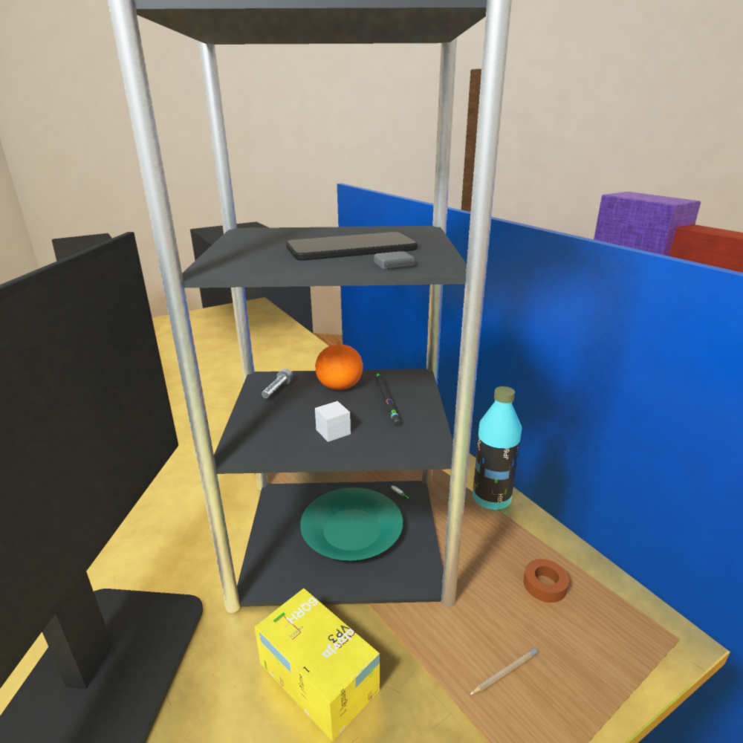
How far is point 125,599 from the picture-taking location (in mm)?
703

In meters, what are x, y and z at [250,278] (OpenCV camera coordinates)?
(-0.117, -0.089, 0.503)

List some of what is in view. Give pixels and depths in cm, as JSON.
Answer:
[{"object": "box", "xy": [319, 661], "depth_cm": 56.1}, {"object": "block", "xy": [333, 421], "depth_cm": 63.8}]

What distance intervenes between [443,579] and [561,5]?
292.3cm

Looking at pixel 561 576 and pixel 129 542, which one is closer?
pixel 561 576

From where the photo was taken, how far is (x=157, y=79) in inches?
120.20

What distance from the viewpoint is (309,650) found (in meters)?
0.573

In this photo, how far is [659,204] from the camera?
1.785m

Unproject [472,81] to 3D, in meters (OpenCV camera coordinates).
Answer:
(0.497, -1.421, 2.547)

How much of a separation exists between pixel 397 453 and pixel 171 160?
3.250m

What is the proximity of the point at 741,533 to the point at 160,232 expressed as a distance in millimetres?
1029

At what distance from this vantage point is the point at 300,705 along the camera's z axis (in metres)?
0.583

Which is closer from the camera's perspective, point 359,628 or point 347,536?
point 359,628

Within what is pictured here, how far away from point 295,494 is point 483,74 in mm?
691

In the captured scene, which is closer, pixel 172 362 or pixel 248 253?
pixel 248 253

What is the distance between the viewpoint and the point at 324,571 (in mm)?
745

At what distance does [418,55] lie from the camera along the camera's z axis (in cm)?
276.4

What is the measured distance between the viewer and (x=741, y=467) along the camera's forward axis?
0.882m
